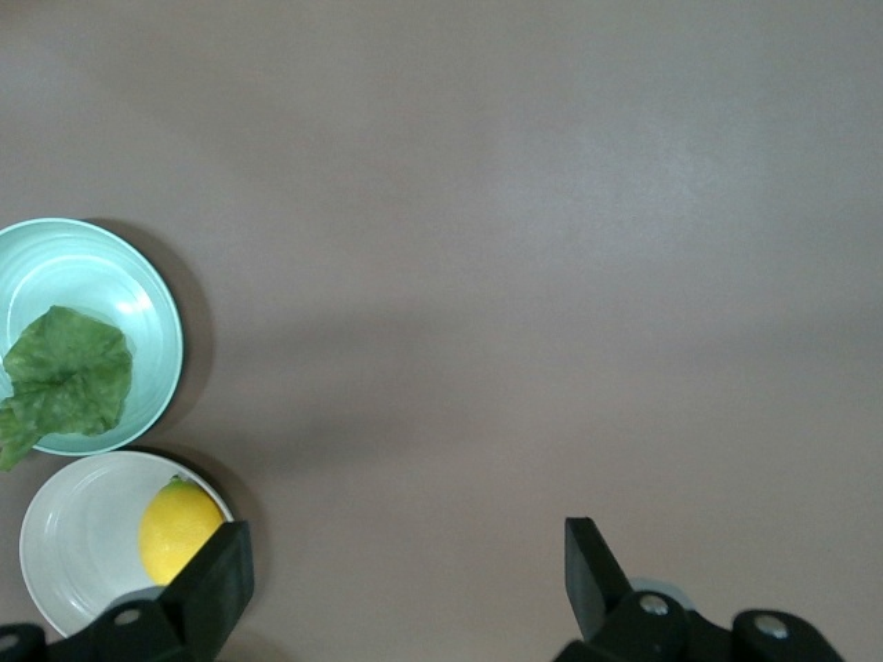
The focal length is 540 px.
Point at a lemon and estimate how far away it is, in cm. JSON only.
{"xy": [182, 516], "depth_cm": 41.9}
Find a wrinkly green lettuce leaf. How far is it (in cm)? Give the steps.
Location: (69, 364)
Opposite edges: (13, 388), (129, 388)
Span in the image = 129 − 13 = 116 px
Real span ≈ 9.8 cm
Distance = focal length × real span ÷ span in the image = 540 × 9.8 ÷ 116 = 45.6 cm
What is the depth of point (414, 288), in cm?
44.2
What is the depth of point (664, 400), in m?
0.444
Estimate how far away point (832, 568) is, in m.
0.456
